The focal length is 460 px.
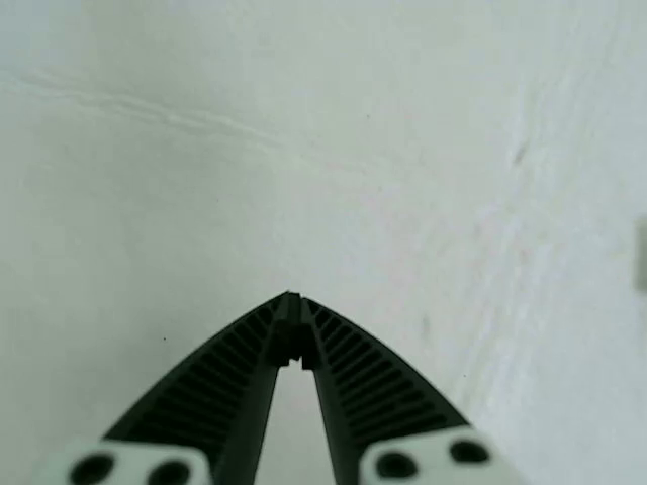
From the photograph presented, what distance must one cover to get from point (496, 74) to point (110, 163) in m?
0.201

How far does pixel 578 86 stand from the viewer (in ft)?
0.668

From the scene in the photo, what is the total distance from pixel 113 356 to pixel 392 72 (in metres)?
0.208

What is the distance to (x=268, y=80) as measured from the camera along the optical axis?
230 millimetres

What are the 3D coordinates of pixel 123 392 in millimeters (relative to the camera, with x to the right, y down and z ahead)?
(-109, 82, 251)

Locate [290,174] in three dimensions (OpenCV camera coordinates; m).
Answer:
(-0.016, -0.035, 0.229)

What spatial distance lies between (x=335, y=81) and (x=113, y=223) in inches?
5.51

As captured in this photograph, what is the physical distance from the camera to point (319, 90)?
0.226 meters

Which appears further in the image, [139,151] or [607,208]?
[139,151]

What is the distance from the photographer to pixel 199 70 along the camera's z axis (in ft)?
0.779

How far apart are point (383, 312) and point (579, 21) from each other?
0.158m

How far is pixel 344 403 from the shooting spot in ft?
0.296

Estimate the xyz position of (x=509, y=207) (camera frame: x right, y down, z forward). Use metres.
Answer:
(0.085, -0.016, 0.210)

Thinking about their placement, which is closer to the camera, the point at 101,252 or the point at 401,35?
the point at 401,35

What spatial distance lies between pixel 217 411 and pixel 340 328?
0.037 metres

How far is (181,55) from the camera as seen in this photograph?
239 mm

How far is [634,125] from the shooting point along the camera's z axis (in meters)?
0.200

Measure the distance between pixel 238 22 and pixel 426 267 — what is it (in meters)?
0.155

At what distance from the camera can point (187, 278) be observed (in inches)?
9.50

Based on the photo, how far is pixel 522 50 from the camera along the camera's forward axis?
8.18 inches
